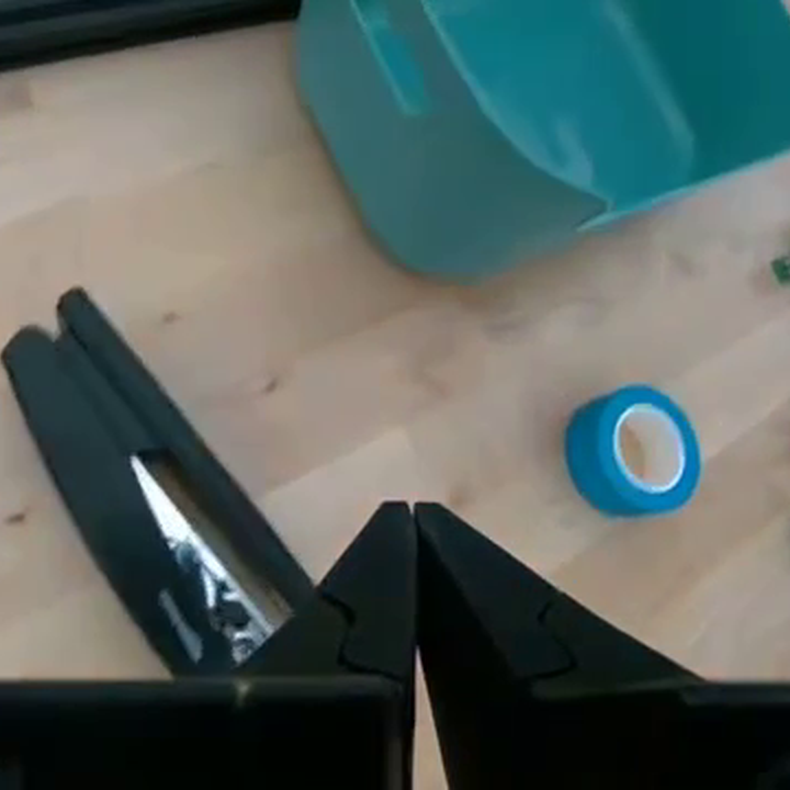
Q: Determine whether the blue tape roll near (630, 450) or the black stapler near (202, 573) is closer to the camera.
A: black stapler
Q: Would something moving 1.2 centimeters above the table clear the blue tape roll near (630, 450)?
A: No.
